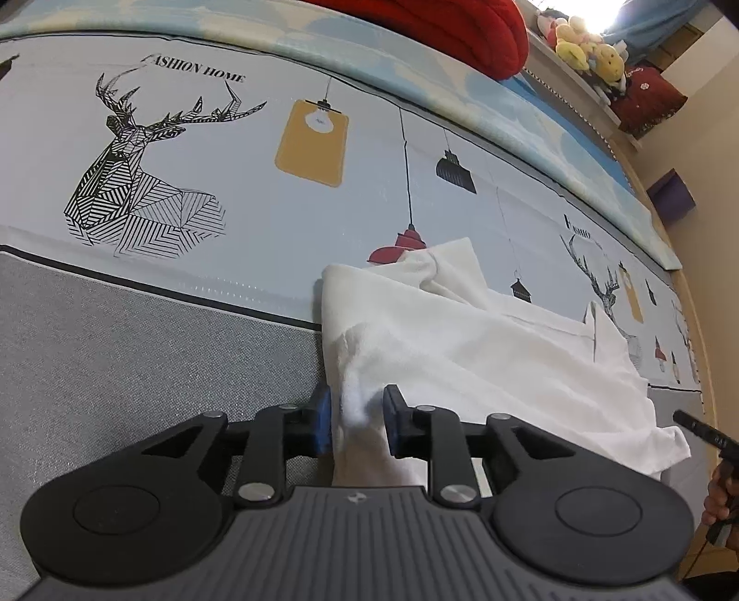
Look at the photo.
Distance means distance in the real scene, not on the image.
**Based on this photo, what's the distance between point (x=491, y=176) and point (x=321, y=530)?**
45.1 cm

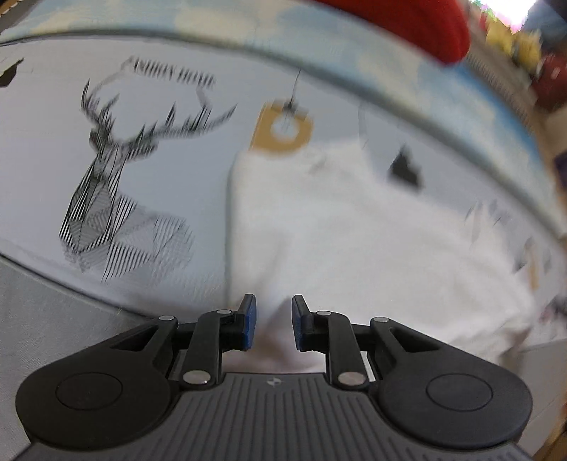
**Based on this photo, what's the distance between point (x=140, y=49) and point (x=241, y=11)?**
18.8 cm

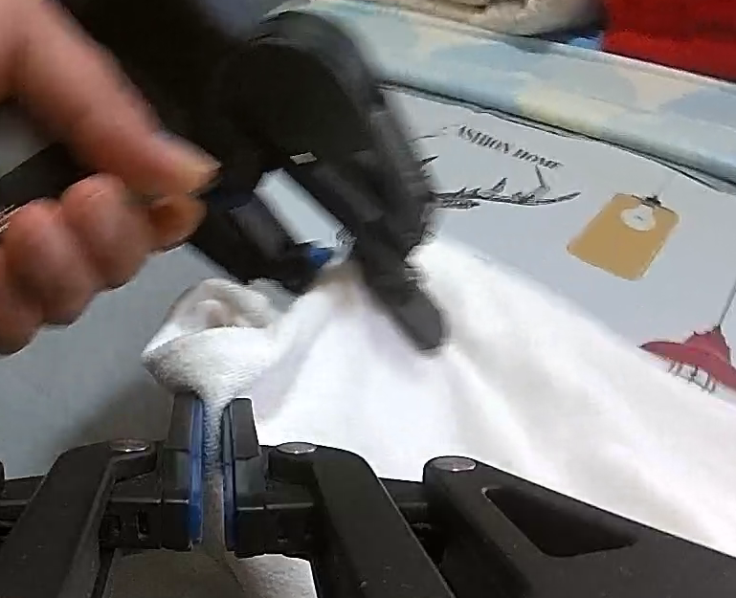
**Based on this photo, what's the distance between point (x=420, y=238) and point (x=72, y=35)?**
13.5 cm

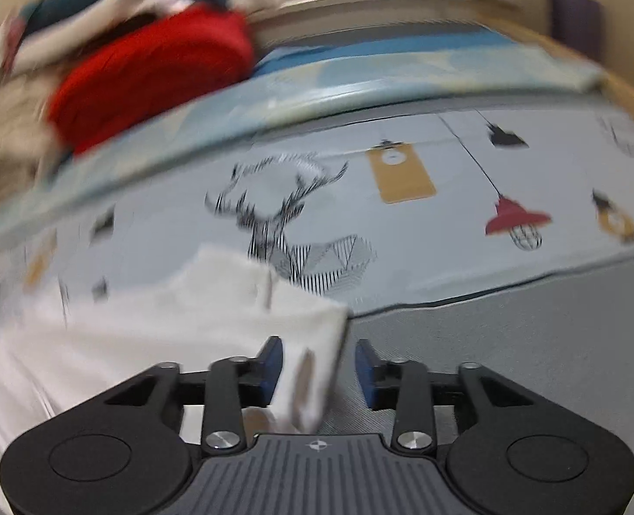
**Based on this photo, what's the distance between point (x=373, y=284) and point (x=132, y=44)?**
77.7 cm

